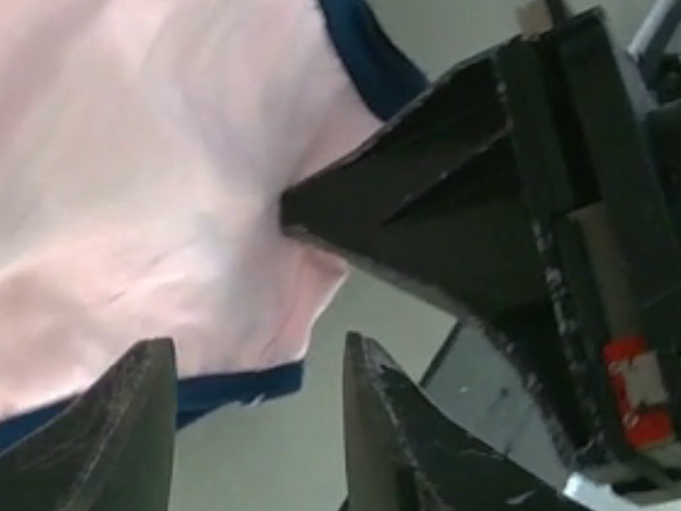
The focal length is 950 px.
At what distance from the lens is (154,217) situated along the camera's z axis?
23.4cm

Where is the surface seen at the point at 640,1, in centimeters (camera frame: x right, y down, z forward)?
(14.4, -12.3, 47.3)

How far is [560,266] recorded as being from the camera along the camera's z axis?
195 millimetres

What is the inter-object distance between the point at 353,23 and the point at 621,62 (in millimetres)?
96

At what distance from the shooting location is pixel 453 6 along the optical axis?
0.34m

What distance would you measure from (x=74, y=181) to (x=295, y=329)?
0.08 m

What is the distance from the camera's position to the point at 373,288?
0.32 metres

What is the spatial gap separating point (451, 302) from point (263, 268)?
6.4 centimetres

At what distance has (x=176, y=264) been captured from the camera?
242 mm

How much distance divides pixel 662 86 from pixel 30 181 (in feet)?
1.13

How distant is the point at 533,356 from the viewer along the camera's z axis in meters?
0.20

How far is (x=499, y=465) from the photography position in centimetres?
9.5

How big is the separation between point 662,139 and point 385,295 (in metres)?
0.14

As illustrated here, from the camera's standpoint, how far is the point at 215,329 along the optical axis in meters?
0.25

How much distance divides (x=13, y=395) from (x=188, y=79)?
0.09m

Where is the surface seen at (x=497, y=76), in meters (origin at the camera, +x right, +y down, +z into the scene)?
(0.035, -0.040, 0.218)

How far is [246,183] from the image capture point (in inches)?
10.17

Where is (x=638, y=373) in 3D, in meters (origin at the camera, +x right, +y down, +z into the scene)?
(0.053, 0.021, 0.177)
